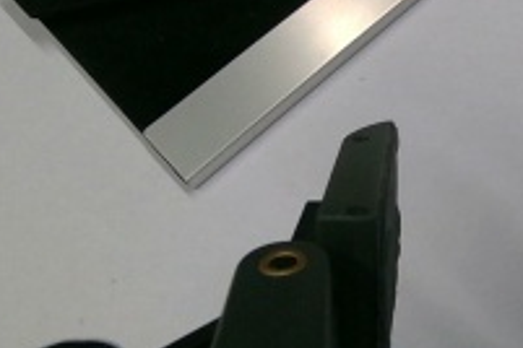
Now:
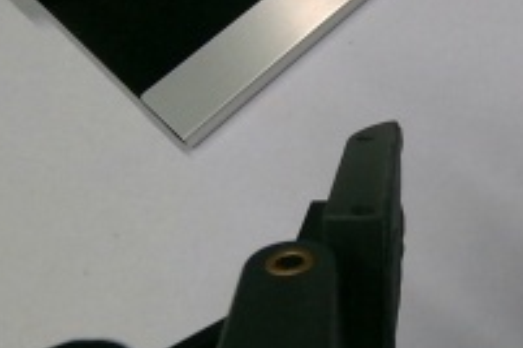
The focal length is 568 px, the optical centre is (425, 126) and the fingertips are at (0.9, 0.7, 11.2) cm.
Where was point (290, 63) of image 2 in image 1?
[298, 100]
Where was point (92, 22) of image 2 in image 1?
[97, 49]
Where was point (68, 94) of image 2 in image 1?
[71, 126]
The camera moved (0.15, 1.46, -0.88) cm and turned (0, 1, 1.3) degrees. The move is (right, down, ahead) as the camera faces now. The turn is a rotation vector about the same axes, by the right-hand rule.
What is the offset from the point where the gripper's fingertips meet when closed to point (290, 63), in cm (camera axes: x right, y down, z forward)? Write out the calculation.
In image 1: (298, 100)
Lens distortion: small
Without the rotation = (298, 100) rotated by (0, -1, -1.3) degrees = (287, 103)
Shift in y = 103 - 63 = 40 px
Pixels from centre = 103 - 126 = -23 px
Depth = (focal length * move down - pixels from centre * move ahead) / shift = (568 * 1.46 - (-23) * (-0.88)) / 40 = (829.28 - 20.24) / 40 = 809.04 / 40 = 20.2 cm
Right of the camera = (x - centre x) * depth / focal length = (290 - 425) * 20.2 / 568 = -4.8 cm
Down from the camera = (y - centre y) * depth / focal length = (63 - 126) * 20.2 / 568 = -2.2 cm
Offset = (right, down, depth) - fingertips = (-4.8, -2.2, 20.2) - (0.9, 0.7, 11.2) = (-5.7, -2.9, 9.0) cm
Between the fingers? no
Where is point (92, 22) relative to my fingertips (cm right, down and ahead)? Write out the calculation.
In image 1: (97, 49)
Lens distortion: small
Without the rotation = (97, 49) rotated by (0, -1, -1.3) degrees = (82, 56)
Shift in y = 56 - 22 = 34 px
Pixels from centre = 56 - 126 = -70 px
Depth = (focal length * move down - pixels from centre * move ahead) / shift = (568 * 1.46 - (-70) * (-0.88)) / 34 = (829.28 - 61.6) / 34 = 767.68 / 34 = 22.6 cm
Right of the camera ≈ -13.4 cm
Down from the camera ≈ -4.2 cm
Offset = (right, down, depth) - fingertips = (-13.4, -4.2, 22.6) - (0.9, 0.7, 11.2) = (-14.3, -4.9, 11.4) cm
Between the fingers? no
